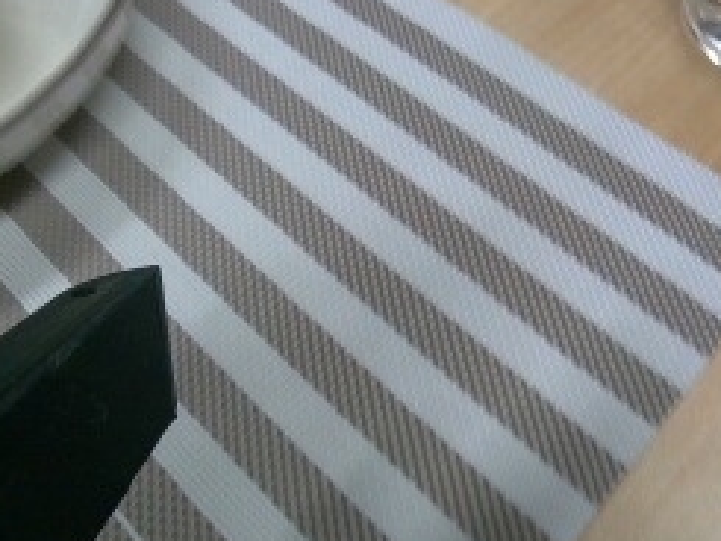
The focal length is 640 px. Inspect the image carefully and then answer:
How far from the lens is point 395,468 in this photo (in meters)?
0.136

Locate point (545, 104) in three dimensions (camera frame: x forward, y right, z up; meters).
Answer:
(0.182, 0.054, 0.048)

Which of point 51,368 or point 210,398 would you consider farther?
point 210,398

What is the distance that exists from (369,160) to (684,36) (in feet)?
0.363

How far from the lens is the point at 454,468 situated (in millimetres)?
135

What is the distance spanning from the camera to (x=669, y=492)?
130 millimetres

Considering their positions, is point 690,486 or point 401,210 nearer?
point 690,486

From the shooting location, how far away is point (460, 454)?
13.6 cm

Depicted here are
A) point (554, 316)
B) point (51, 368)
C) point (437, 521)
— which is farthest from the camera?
point (554, 316)

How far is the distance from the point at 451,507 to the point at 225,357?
0.061 metres

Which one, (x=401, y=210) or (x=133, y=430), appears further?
(x=401, y=210)

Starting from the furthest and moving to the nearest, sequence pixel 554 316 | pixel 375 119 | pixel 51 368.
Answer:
pixel 375 119, pixel 554 316, pixel 51 368

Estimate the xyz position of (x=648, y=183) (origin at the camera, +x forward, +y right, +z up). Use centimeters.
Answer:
(16.8, 7.9, 2.4)

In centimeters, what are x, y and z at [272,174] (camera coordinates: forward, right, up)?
(17.3, -2.3, 2.6)

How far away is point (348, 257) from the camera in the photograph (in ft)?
0.526

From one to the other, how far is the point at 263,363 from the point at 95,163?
7.6 cm

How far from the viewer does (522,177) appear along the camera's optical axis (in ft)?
0.558

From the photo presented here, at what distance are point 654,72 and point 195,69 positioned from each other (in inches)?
5.43

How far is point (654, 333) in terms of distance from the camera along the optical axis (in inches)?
5.80

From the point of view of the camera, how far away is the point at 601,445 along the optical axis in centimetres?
13.6

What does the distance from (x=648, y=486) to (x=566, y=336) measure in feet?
0.122

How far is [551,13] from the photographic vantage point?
200mm

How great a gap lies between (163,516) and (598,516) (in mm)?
90
